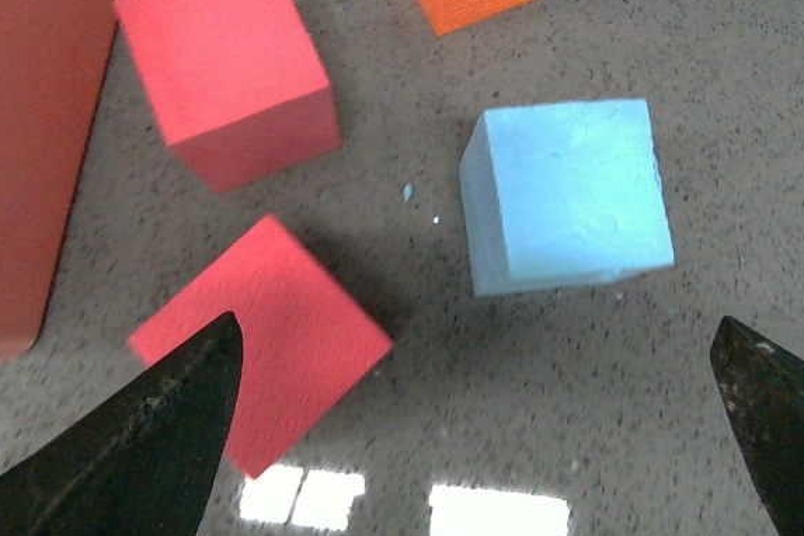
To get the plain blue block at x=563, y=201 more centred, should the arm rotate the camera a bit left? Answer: No.
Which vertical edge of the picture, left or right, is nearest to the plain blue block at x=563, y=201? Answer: Right.
